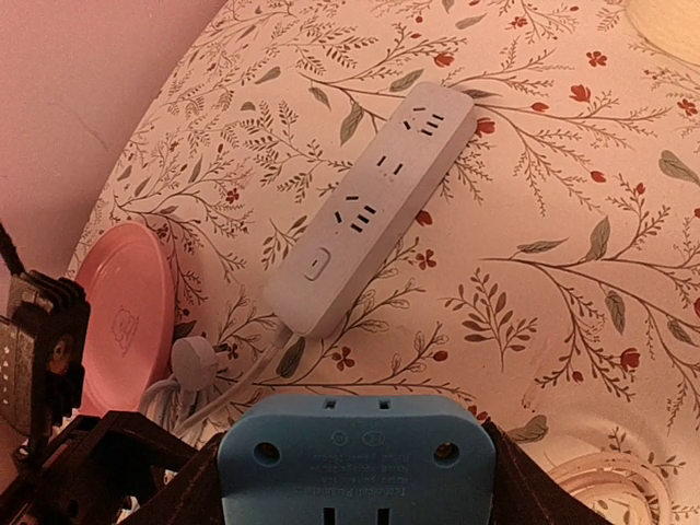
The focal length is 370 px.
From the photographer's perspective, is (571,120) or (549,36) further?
(549,36)

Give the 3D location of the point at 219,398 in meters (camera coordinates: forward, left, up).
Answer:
(0.230, 0.089, -0.094)

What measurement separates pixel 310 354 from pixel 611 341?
17.5cm

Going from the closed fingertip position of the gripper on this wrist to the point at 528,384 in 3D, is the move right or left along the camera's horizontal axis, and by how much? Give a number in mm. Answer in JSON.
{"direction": "right", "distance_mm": 90}

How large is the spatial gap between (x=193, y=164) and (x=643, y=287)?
37.7 centimetres

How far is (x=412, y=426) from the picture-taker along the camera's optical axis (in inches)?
2.92

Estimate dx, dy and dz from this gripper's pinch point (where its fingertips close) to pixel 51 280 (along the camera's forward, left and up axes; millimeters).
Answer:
(7, 106, 45)

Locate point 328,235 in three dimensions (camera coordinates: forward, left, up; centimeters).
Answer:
(21.2, 1.3, 1.4)

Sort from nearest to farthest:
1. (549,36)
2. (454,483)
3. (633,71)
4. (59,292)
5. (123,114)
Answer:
(454,483) < (59,292) < (633,71) < (549,36) < (123,114)

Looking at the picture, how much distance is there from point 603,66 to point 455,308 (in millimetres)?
203

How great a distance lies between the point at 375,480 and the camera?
71 mm

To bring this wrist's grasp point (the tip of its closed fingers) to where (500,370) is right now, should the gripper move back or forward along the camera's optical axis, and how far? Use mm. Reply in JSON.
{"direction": "forward", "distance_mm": 85}

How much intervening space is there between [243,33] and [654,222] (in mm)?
461

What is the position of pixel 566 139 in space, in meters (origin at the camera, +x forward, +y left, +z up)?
(0.197, -0.133, 0.075)

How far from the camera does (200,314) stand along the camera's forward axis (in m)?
0.275

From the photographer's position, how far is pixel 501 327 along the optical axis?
184mm

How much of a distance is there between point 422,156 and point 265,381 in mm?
171

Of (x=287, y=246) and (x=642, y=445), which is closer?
(x=642, y=445)

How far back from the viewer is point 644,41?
0.185 meters

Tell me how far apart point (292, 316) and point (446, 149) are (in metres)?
0.130

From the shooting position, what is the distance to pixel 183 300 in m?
0.288

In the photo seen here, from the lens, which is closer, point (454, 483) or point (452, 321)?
point (454, 483)

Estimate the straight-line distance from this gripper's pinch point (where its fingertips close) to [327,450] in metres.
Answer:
0.025

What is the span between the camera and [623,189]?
0.570 ft

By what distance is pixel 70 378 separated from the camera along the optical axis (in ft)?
0.381

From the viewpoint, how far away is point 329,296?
0.658ft

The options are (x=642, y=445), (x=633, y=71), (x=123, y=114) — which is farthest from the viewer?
(x=123, y=114)
